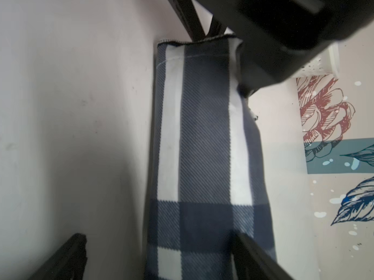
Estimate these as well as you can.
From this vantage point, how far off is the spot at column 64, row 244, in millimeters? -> 78
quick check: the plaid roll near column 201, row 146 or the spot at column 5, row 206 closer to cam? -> spot at column 5, row 206
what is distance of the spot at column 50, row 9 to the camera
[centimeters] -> 8.2
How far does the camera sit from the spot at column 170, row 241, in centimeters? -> 9.8
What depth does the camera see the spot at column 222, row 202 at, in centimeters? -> 9.9
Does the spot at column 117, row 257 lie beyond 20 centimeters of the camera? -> no
